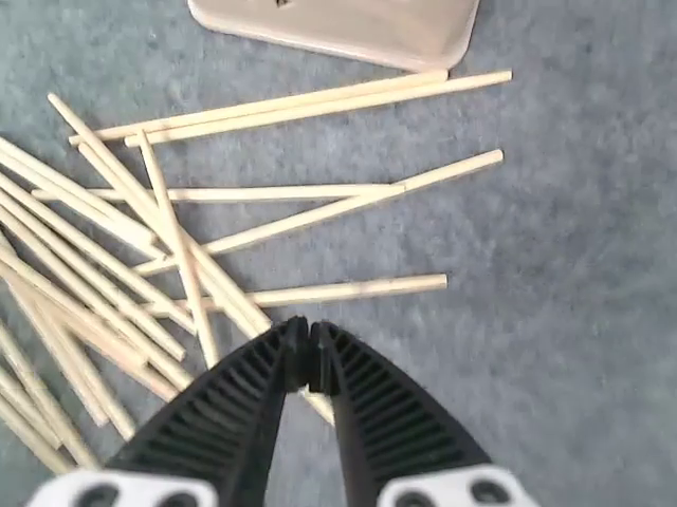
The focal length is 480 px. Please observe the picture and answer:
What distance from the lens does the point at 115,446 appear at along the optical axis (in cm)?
23.8

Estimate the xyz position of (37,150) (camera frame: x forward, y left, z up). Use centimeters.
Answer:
(25.0, 16.3, 5.4)

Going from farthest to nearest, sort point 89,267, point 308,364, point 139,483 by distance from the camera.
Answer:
point 89,267
point 308,364
point 139,483

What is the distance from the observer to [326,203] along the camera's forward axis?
0.780 ft

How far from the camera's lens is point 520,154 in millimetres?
232

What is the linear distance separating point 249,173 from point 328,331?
0.453 feet

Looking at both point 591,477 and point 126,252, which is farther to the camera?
point 126,252

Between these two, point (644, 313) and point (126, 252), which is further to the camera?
point (126, 252)

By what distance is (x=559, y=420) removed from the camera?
223mm

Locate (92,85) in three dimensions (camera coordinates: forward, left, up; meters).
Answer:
(0.250, 0.134, 0.089)

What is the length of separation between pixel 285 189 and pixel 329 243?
1.38 inches

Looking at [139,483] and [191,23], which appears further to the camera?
[191,23]

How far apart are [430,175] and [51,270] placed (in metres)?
0.198

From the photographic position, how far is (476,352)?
0.748ft

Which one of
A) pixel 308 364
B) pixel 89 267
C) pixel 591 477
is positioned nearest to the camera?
pixel 308 364

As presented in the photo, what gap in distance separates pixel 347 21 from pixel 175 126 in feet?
0.328

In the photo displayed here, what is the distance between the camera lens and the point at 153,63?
24.8 cm

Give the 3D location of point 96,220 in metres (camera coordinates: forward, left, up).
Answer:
(0.244, 0.129, 0.017)

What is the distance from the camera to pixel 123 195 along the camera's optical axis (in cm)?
24.3

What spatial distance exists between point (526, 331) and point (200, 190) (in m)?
0.174

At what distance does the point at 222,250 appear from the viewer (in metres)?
0.239

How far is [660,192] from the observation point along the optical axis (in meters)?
0.226

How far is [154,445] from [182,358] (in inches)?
6.34
